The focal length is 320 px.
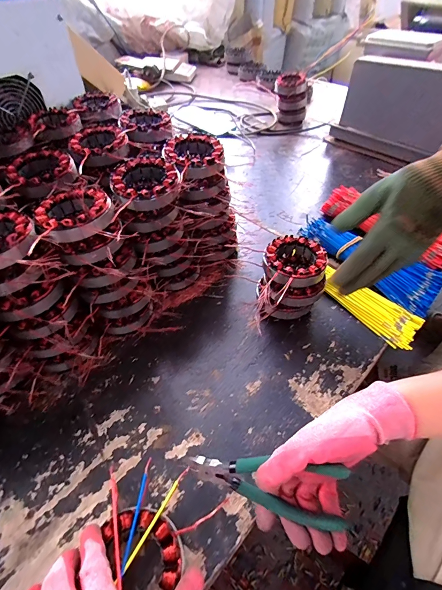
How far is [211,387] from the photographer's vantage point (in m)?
0.419

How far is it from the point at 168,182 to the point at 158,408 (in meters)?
0.283

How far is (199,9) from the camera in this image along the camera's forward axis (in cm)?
141.2

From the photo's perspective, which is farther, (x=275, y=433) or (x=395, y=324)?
(x=395, y=324)

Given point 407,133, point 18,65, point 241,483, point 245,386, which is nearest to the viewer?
point 241,483

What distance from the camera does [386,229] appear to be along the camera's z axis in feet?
1.208

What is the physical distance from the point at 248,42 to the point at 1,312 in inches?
69.82

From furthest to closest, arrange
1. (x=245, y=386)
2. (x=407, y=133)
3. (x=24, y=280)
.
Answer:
(x=407, y=133) > (x=245, y=386) > (x=24, y=280)

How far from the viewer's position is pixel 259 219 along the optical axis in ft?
2.145

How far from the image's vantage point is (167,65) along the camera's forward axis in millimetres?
1251

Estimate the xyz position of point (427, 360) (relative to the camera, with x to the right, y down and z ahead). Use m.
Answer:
(0.376, 0.119, 0.584)

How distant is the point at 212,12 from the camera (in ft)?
4.700

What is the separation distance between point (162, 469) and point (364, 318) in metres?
0.344

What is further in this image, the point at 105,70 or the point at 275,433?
the point at 105,70

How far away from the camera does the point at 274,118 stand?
39.14 inches

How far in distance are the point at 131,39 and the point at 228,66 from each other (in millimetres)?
453

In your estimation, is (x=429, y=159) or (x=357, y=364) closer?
(x=429, y=159)

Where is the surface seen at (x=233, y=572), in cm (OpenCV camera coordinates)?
(2.8, 61.7, 71.3)

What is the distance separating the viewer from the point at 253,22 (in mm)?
1612

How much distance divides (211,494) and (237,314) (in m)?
0.247

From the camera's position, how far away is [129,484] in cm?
34.1

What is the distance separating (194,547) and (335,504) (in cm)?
13.9

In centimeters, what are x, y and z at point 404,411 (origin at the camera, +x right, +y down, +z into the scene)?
(16.1, 10.2, 28.1)
